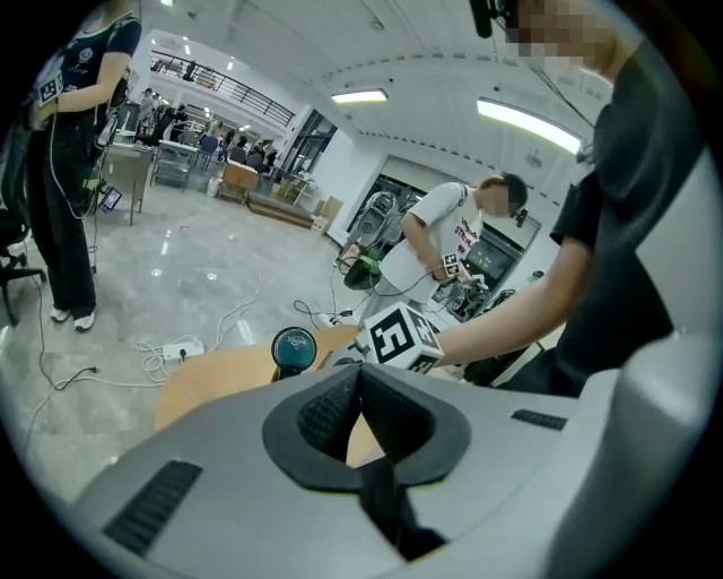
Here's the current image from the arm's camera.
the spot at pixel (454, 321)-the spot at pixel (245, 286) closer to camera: spot at pixel (245, 286)
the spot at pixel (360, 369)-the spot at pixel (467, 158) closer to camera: spot at pixel (360, 369)
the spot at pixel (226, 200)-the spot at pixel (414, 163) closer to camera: spot at pixel (226, 200)
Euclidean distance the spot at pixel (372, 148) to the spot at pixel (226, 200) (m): 3.40
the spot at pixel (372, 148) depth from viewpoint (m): 3.44
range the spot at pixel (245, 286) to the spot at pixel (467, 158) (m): 3.85
